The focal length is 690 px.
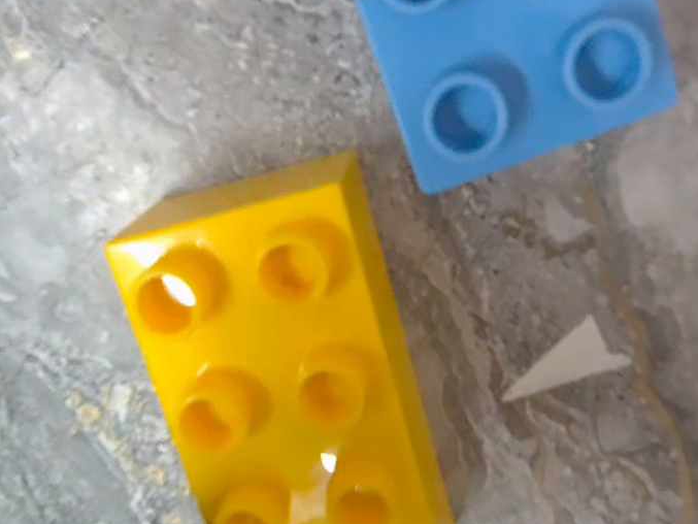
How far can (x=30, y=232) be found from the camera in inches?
4.54

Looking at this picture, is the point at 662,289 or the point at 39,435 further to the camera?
the point at 39,435

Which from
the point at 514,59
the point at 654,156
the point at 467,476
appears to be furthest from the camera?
the point at 467,476

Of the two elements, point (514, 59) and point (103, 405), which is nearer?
point (514, 59)

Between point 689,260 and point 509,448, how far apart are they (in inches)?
1.63

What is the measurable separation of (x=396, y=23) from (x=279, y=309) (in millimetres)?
37

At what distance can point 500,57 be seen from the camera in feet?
0.258

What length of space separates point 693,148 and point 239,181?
6.9 centimetres

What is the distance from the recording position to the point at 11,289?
0.391ft

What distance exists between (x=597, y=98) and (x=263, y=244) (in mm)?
44

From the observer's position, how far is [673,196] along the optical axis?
0.100 meters

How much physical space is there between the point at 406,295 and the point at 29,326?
0.205 feet

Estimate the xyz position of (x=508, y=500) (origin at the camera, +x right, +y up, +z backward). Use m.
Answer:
(0.028, -0.038, -0.122)

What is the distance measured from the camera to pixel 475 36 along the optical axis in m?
0.078

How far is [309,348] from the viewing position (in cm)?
9.5

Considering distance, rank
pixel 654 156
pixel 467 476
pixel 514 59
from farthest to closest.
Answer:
pixel 467 476
pixel 654 156
pixel 514 59

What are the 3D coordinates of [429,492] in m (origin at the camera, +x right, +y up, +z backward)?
(0.012, -0.031, -0.103)

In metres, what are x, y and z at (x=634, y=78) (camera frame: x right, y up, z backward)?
(0.033, 0.020, -0.075)

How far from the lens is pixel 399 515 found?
102 millimetres

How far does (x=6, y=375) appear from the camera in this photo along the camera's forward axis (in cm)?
12.5

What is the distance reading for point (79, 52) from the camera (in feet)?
0.342

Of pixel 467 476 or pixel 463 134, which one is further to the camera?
pixel 467 476

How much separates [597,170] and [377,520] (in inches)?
2.25
